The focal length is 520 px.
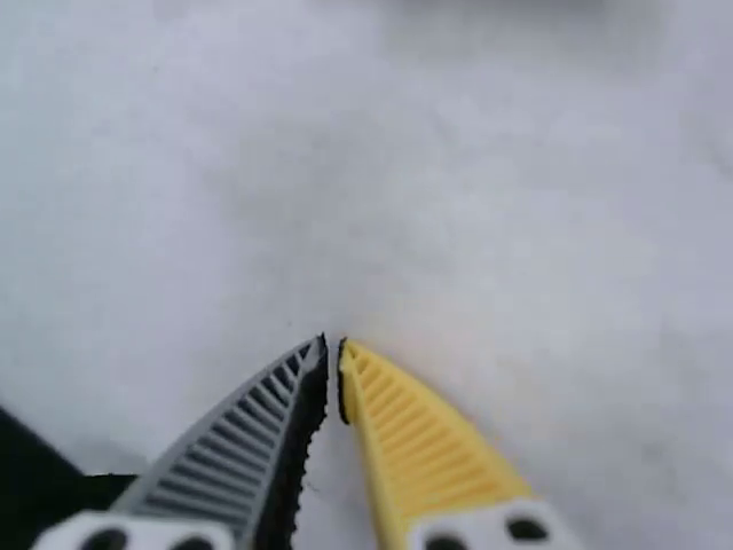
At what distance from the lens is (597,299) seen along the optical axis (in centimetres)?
10.4

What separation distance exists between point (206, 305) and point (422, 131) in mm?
95

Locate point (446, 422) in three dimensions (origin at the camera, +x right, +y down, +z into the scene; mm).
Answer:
(16, 29, 103)

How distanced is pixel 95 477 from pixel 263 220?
0.175 metres

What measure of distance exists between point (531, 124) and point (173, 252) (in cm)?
11.7

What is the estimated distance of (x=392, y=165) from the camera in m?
0.115

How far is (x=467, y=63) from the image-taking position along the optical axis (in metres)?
0.098

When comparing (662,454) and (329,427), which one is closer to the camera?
(662,454)

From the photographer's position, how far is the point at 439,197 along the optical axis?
0.368ft

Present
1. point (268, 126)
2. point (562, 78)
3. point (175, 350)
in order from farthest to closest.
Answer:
point (175, 350)
point (268, 126)
point (562, 78)

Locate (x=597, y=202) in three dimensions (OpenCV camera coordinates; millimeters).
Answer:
(42, -14, 96)

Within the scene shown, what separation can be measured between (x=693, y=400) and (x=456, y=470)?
5.1cm

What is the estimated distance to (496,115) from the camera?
98 millimetres

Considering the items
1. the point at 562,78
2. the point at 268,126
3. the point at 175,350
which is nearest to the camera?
the point at 562,78

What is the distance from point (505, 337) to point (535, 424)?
2.3 centimetres

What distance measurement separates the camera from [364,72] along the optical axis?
0.361 ft

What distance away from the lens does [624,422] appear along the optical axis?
0.111 metres

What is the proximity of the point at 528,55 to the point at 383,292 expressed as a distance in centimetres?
6.3

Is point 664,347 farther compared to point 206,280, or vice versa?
point 206,280

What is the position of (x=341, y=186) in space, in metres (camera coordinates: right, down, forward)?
(-0.006, -0.022, 0.125)

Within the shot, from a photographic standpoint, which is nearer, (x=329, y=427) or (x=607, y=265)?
(x=607, y=265)

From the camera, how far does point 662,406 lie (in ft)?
0.347

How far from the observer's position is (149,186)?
0.159 meters
